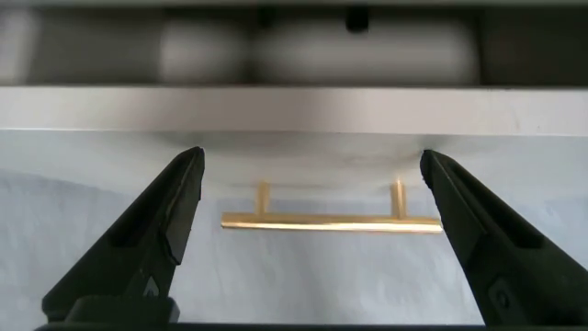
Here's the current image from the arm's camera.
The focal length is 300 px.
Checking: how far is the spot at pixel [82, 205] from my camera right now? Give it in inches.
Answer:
28.6 inches
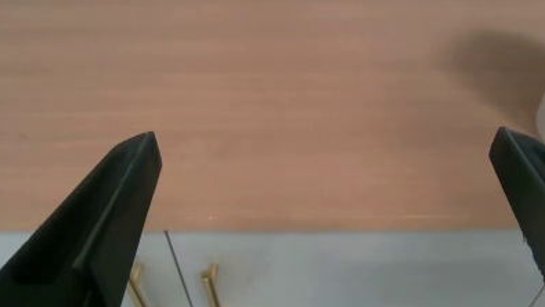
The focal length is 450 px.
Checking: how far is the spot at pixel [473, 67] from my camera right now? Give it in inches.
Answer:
23.3 inches
